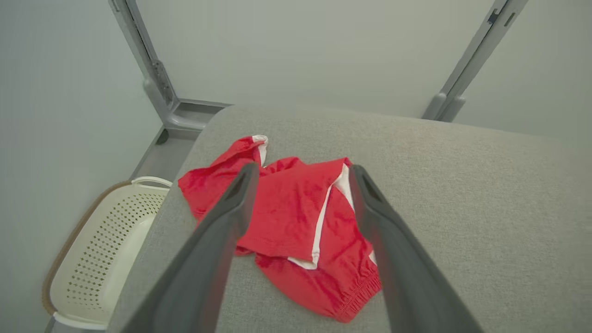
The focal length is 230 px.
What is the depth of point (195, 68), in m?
0.775
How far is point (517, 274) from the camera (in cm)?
26.5
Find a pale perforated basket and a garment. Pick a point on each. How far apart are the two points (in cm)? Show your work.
Pale perforated basket: at (102, 245), depth ≈ 53.4 cm
Garment: at (286, 207), depth ≈ 27.0 cm
Gap in the image plane ≈ 49.3 cm
Depth gap = 53.4 − 27.0 = 26.4 cm
Straight-line distance = √(gap in the image plane² + depth gap²) = √(49.3² + 26.4²) = 55.9 cm
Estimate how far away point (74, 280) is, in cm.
46.6
